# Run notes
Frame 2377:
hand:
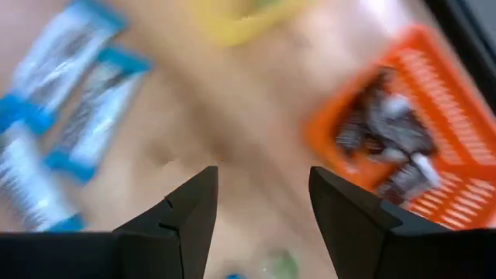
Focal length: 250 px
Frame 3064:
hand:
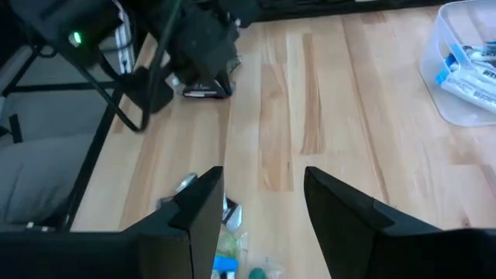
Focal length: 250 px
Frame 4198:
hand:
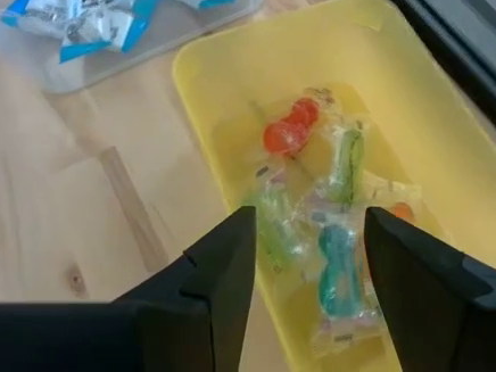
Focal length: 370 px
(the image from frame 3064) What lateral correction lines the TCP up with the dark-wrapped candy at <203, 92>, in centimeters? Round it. left: 8
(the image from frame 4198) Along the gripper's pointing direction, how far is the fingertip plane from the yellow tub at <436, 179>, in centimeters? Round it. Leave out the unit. 11
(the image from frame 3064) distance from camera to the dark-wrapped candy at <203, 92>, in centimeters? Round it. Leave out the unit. 39
